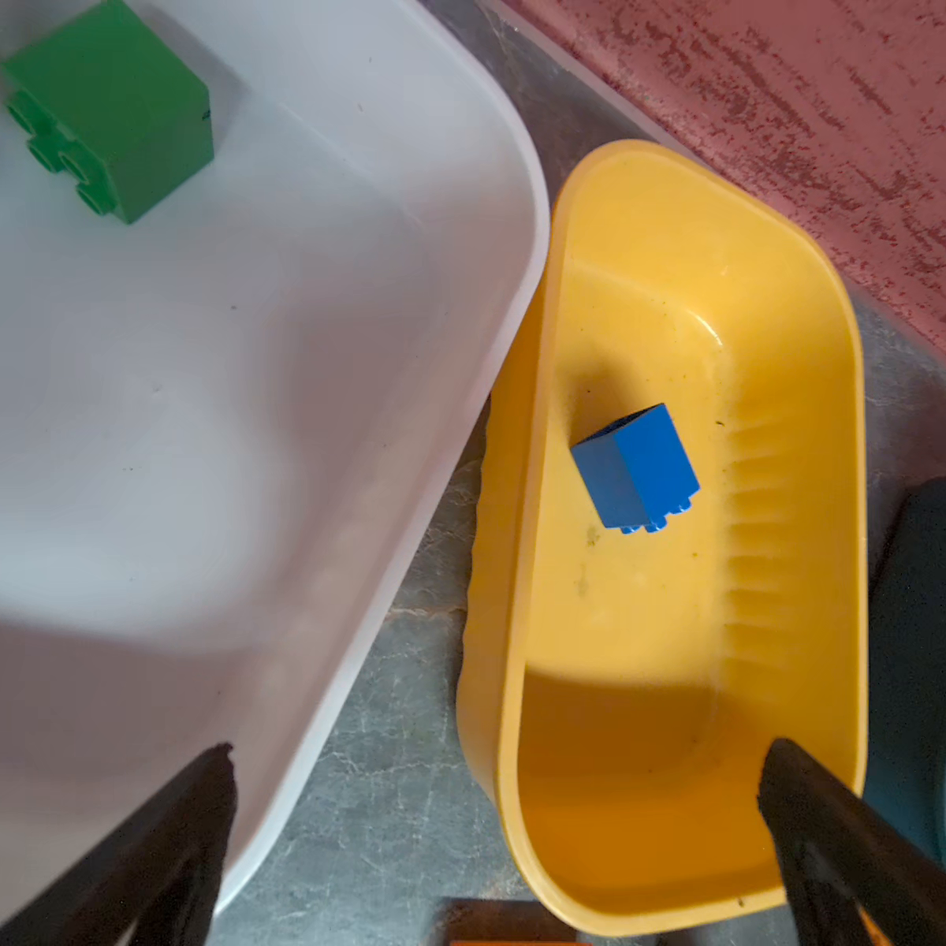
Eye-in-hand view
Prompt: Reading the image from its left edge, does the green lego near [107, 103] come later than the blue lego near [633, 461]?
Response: no

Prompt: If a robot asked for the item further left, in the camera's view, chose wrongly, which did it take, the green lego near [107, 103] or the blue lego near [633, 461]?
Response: the blue lego

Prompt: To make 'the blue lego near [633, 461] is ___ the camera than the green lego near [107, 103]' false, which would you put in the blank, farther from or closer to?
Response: closer to

